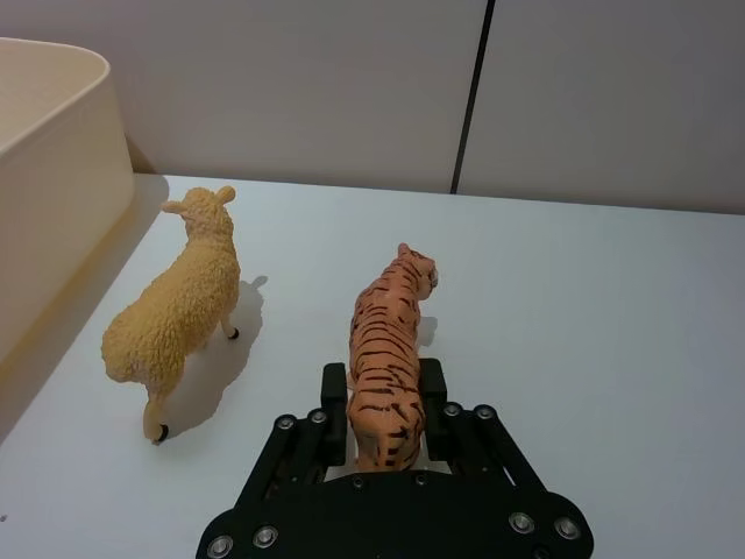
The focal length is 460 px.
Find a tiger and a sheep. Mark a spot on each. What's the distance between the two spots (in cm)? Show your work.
Tiger: pixel (390, 338), depth ≈ 16.0 cm
Sheep: pixel (181, 303), depth ≈ 16.0 cm
Difference in the image plane ≈ 7.4 cm
Depth difference = 16.0 - 16.0 = 0.0 cm
Distance = sqrt(difference in the image plane^2 + depth difference^2) = sqrt(7.4^2 + 0.0^2) = 7.4 cm
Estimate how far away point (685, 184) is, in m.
0.303
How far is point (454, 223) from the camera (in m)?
0.287
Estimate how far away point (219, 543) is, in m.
0.097
